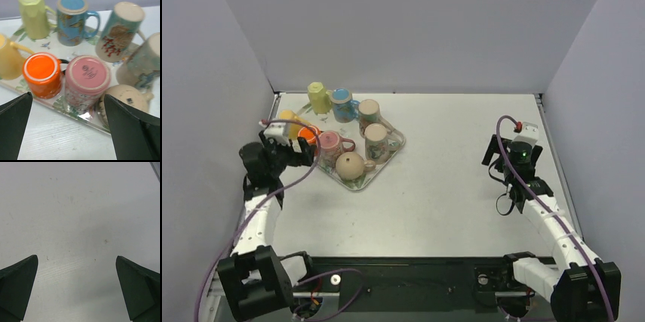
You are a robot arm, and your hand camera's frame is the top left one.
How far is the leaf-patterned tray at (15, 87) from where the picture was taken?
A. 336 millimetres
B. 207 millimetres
A.
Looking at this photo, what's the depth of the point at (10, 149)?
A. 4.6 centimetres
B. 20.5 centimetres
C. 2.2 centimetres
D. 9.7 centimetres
D.
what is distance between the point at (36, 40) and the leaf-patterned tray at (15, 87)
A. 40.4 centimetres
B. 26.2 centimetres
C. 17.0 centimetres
C.
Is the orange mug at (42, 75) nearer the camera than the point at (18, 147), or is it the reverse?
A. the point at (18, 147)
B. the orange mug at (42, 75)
A.
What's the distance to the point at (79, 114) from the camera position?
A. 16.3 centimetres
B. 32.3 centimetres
B.
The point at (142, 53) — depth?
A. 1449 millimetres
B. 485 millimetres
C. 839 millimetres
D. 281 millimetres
D.
